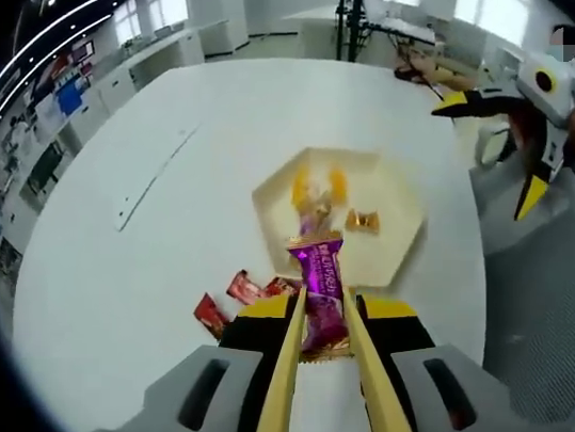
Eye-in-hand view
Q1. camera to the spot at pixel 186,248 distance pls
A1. 0.297 m

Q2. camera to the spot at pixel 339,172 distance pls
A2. 0.302 m

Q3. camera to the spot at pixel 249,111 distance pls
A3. 0.471 m

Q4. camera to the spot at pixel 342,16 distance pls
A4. 1.085 m

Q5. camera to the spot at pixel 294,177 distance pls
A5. 0.314 m

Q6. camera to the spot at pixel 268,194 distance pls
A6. 0.302 m

